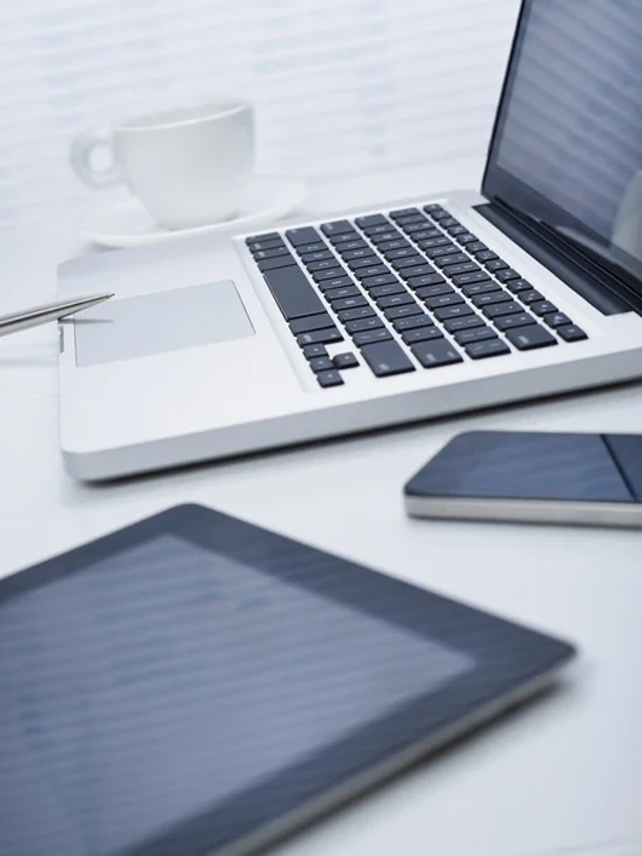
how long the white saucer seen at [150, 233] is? 15.2 cm.
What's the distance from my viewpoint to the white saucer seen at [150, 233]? 113.1 cm.
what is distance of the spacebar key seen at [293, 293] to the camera 89.6 cm.
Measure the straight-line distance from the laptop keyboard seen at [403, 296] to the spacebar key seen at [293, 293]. 6.5 cm.
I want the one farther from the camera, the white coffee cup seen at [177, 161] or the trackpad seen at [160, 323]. The white coffee cup.
